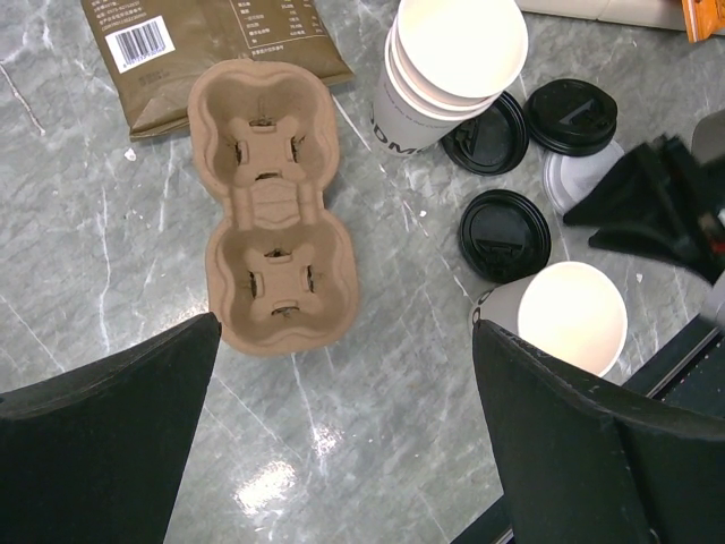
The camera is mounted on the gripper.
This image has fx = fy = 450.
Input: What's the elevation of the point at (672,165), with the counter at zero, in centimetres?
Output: approx. 14.5 centimetres
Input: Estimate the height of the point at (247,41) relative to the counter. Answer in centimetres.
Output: approx. 3.9 centimetres
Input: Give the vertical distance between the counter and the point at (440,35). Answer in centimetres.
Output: approx. 14.3 centimetres
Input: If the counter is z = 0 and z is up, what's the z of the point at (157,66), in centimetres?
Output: approx. 3.1 centimetres
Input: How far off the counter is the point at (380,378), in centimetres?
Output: approx. 0.0 centimetres
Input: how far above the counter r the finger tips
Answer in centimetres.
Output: approx. 23.8 centimetres
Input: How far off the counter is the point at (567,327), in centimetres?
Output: approx. 10.0 centimetres
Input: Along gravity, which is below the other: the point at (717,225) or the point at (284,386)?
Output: the point at (284,386)
